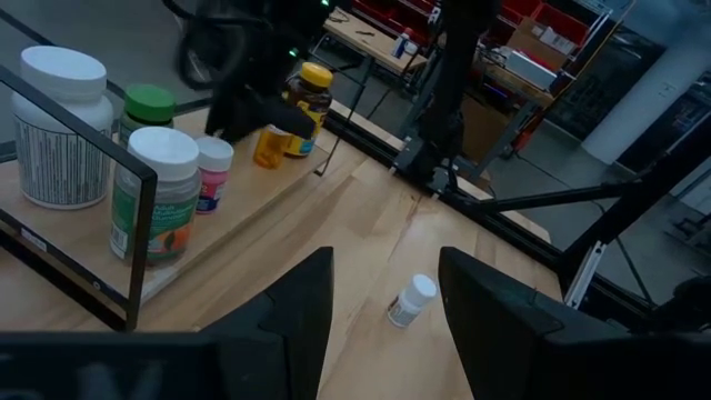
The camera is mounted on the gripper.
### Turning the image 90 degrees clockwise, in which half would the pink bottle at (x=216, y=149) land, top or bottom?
top

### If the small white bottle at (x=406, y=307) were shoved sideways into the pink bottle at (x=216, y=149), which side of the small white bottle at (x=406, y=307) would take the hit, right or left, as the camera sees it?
left

